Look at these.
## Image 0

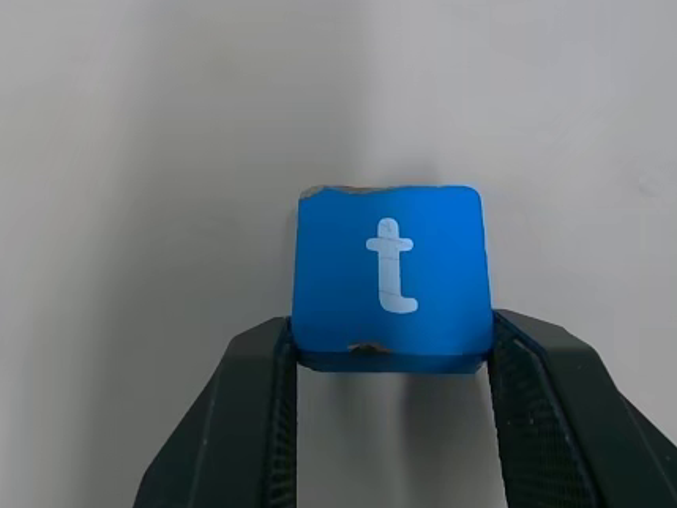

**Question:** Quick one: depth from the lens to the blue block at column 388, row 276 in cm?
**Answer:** 9.6

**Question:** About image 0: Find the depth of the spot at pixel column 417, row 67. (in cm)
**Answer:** 14.0

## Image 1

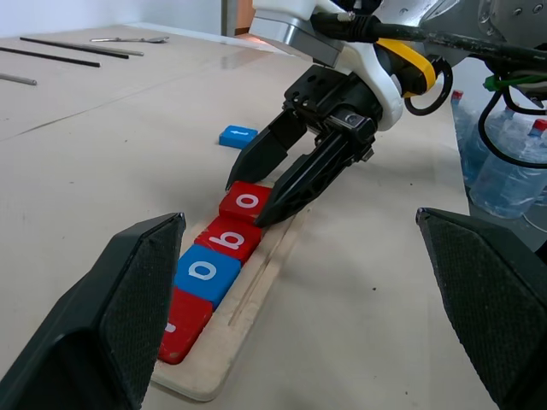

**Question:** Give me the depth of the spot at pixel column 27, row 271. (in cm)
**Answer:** 17.6

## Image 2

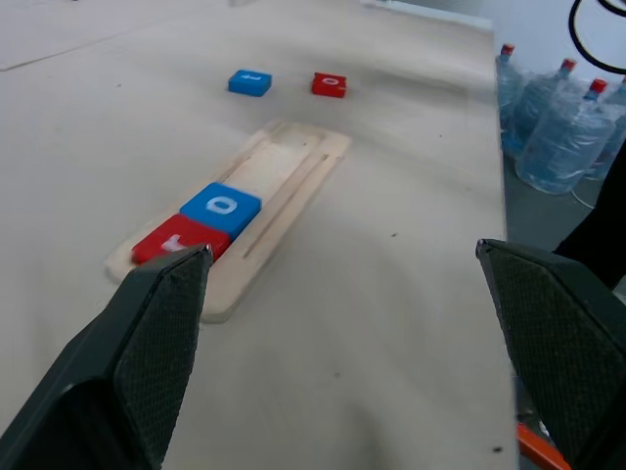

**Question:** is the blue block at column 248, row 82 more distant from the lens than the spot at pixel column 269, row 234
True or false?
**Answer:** true

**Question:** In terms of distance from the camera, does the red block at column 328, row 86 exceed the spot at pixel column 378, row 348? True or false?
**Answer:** true

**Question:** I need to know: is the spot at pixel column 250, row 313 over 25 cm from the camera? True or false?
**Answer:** false

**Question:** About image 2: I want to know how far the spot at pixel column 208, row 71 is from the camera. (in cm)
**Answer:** 33.9

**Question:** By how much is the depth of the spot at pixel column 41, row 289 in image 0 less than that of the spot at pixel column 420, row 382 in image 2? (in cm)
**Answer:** 2.7

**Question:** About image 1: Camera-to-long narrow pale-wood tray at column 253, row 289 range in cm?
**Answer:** 17.5

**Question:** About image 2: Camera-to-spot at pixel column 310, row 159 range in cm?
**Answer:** 24.8

